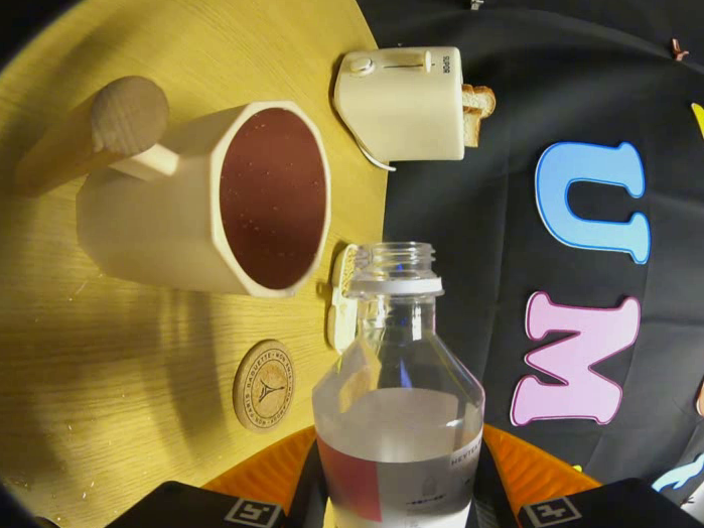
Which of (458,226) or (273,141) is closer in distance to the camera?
(273,141)

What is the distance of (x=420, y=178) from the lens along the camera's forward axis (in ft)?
2.344

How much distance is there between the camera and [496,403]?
625mm

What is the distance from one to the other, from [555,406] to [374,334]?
73.8cm

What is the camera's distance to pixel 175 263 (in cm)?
9.3

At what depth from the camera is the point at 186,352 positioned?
0.175 metres

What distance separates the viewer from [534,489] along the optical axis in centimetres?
6.6

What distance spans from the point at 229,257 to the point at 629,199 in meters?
0.835

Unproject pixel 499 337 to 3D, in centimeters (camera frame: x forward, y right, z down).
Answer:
(63.7, 31.0, 17.7)

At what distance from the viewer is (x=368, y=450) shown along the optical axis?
0.084m

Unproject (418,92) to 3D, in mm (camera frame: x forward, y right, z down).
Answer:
(329, 67, -230)

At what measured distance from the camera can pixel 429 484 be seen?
79 mm

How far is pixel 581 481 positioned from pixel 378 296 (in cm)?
9.8

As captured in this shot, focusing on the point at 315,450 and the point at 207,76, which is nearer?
the point at 315,450

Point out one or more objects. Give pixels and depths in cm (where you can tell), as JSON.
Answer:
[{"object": "tabletop", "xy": [55, 338]}, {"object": "small round coaster", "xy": [264, 384], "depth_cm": 23.5}, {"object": "round wooden handle", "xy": [101, 130]}, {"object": "cream toaster", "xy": [402, 105], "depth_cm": 35.0}, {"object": "cup", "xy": [205, 201], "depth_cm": 7.8}, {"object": "bottle", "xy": [398, 417], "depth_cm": 8.6}]

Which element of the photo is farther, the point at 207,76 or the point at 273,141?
the point at 207,76

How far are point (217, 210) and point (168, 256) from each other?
2.9cm

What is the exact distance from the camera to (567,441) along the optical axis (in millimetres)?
558
